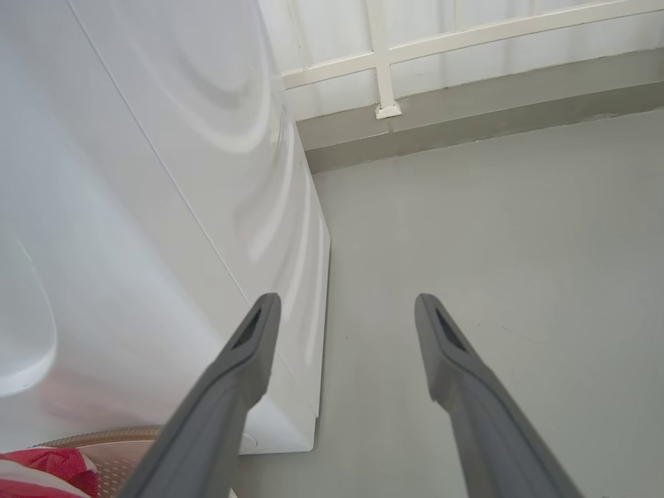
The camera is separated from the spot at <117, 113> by 0.177 m.
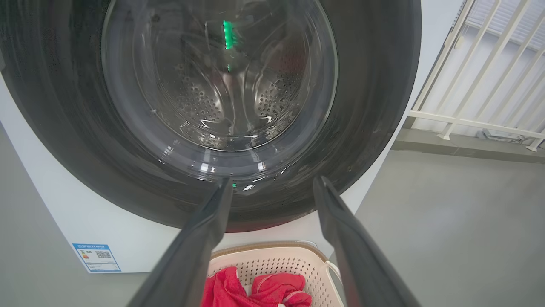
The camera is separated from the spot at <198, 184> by 0.345 m.
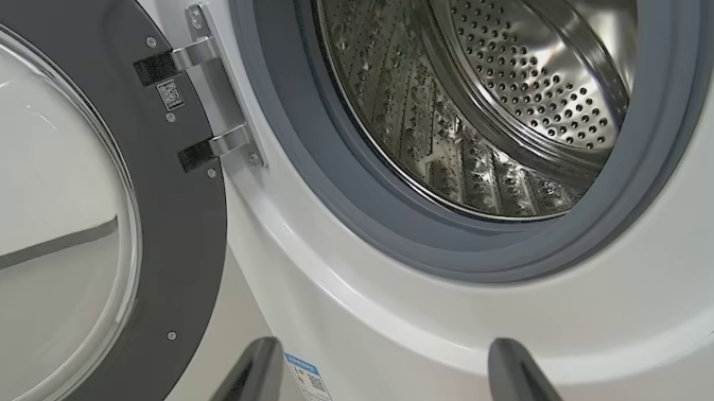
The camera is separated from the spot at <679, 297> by 0.284 m.
